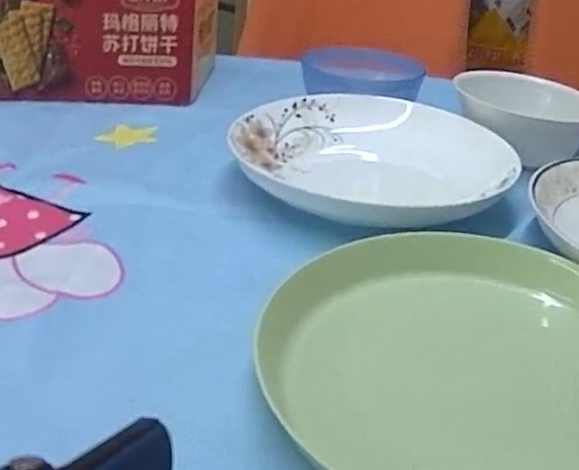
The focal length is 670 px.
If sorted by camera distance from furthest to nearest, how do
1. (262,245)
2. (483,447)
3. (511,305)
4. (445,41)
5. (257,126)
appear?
(445,41) > (257,126) > (262,245) > (511,305) > (483,447)

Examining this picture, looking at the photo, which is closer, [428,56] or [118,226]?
[118,226]

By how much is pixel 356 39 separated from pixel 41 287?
0.836 meters

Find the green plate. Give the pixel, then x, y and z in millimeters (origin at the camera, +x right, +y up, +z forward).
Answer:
[479, 376], at (77, -58, 262)

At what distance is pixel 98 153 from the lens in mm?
444

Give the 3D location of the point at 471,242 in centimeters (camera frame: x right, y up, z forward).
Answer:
(9.0, -0.4, 32.4)

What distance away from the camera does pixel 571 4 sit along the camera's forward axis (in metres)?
0.998

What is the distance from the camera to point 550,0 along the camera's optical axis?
999 millimetres

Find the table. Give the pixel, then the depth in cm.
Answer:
(159, 313), 29.1 cm

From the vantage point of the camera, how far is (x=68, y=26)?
1.664 feet

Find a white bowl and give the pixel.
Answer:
[529, 111]

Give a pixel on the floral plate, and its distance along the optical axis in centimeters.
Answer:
(375, 160), 45.3 centimeters

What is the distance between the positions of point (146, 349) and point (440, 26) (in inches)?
33.92

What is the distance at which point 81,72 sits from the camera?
1.726ft

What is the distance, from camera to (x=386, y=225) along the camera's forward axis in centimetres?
34.5

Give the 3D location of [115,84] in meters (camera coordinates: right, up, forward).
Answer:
(-0.144, 0.122, 0.530)

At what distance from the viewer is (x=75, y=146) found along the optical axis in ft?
1.495

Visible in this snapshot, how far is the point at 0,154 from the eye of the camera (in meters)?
0.442

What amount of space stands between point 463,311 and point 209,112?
298mm

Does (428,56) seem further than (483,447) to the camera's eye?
Yes

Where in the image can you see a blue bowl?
(364, 75)
